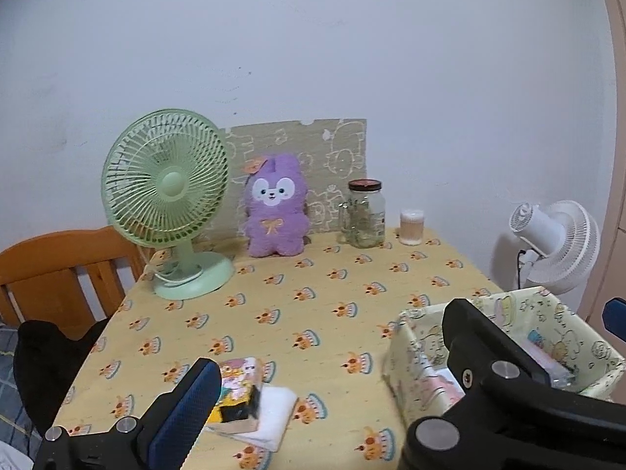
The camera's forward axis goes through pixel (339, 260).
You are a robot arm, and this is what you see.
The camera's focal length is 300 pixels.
In the camera's frame, with x right, y up, z backward, what is the (x, y, z) position of the purple plush rabbit in centimetres?
Answer: [-13.9, 17.1, -59.6]
